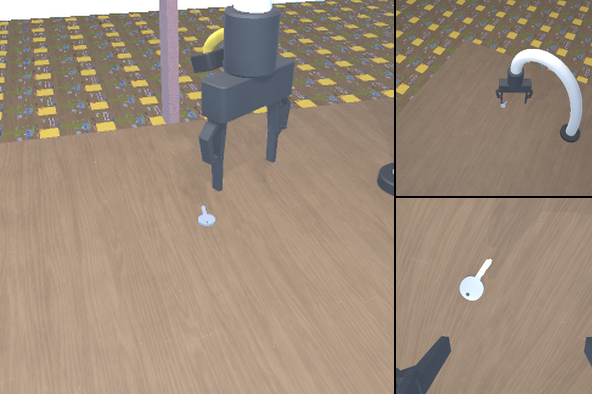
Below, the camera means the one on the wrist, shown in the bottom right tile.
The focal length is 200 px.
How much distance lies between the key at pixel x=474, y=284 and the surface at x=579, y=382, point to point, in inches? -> 7.4
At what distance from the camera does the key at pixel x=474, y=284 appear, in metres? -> 0.211
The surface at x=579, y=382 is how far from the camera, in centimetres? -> 23.4
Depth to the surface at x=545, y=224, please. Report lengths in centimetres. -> 18.9
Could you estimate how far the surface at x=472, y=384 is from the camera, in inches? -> 9.9
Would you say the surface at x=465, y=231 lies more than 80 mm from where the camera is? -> yes
